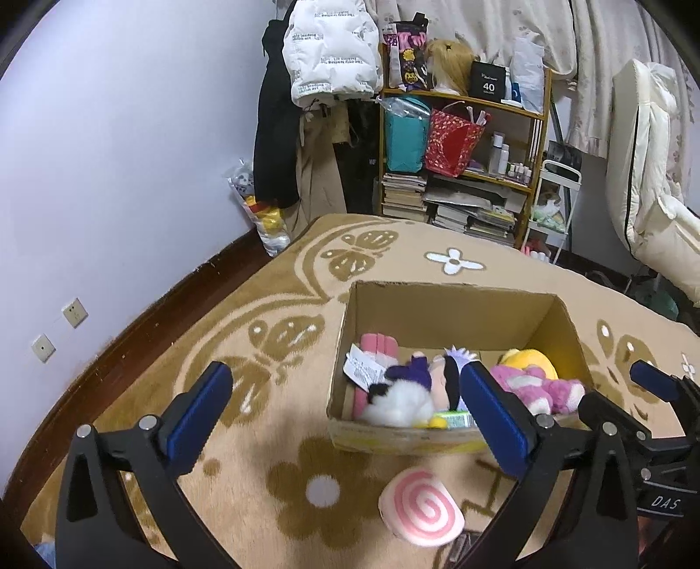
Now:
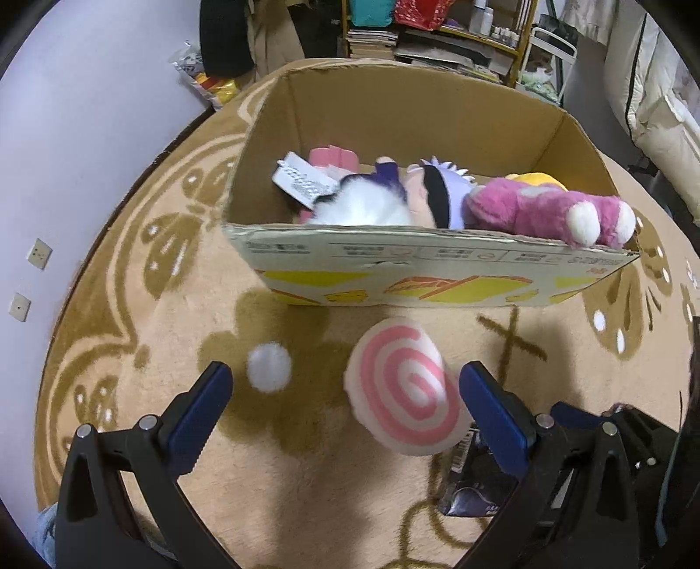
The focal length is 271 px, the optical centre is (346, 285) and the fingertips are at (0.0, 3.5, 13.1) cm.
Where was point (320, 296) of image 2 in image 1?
[367, 449]
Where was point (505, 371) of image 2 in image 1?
[494, 496]
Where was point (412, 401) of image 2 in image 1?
[425, 515]
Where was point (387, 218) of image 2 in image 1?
[418, 408]
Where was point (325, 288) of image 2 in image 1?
[373, 446]
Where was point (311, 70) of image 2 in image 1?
[373, 283]
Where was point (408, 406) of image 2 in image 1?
[422, 518]
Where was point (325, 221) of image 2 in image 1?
[380, 411]
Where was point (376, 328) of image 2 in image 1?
[404, 472]
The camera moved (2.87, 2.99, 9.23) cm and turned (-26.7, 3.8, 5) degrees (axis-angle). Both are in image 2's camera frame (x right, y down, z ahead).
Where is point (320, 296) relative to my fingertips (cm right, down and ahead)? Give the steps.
In image 1: (367, 449)
Lens distortion: too large to triangulate
Estimated depth ≈ 17.4 cm
Right of the camera = (x - centre x) × depth / focal length = (320 - 346) × 17.4 / 271 = -1.7 cm
Down from the camera = (y - centre y) × depth / focal length = (296 - 285) × 17.4 / 271 = 0.7 cm
From the fingertips = (right, down, depth) - fingertips = (-1.7, 0.7, 17.4) - (0.0, 3.5, 13.1) = (-1.7, -2.8, 4.3) cm
Would closing now pinch that exact spot? no
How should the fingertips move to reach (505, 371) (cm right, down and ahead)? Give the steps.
In image 1: (494, 496)
Lens distortion: too large to triangulate
Estimated depth ≈ 17.6 cm
Right of the camera ≈ 12.4 cm
Down from the camera ≈ 6.7 cm
From the fingertips = (right, down, depth) - fingertips = (12.4, 6.7, 17.6) - (0.0, 3.5, 13.1) = (12.4, 3.2, 4.5) cm
Would closing now pinch that exact spot? no
